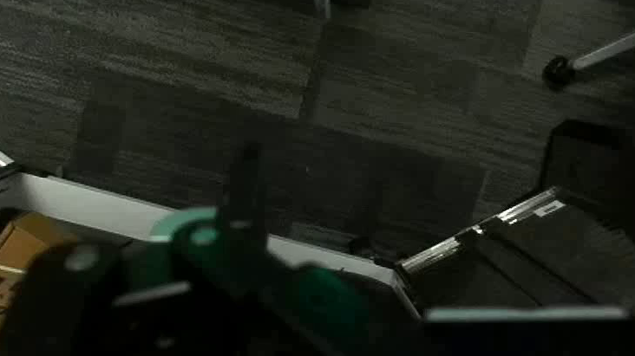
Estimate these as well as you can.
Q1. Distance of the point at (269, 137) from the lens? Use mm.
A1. around 1379 millimeters

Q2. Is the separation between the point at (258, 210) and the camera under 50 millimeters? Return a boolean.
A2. false

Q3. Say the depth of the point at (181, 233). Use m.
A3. around 0.116 meters

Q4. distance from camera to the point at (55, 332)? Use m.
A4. around 0.091 meters

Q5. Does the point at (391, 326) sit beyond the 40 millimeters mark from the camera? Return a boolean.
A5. true

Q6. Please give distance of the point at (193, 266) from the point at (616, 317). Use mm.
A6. around 67 millimeters

